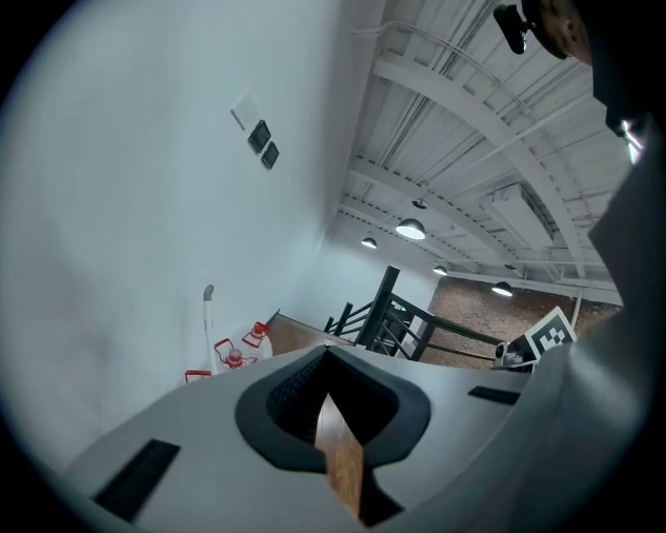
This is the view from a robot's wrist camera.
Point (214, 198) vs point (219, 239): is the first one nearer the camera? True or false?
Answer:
True.
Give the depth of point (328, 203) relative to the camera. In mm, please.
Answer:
Roughly 2626 mm.
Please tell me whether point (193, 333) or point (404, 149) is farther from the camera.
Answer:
Probably point (404, 149).
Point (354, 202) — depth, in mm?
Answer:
Looks like 4147 mm.
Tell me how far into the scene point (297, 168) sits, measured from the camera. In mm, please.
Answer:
I'd say 861 mm.
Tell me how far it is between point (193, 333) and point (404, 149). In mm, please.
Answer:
That's roughly 2920 mm.
